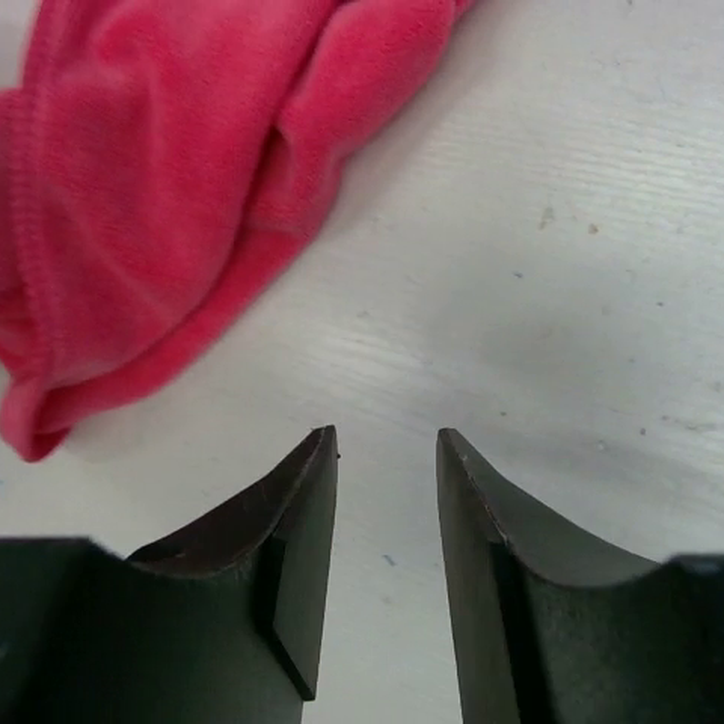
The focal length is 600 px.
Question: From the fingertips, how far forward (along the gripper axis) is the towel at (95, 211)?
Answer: 7.6 centimetres

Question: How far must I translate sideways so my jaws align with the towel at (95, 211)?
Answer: 9.2 centimetres left

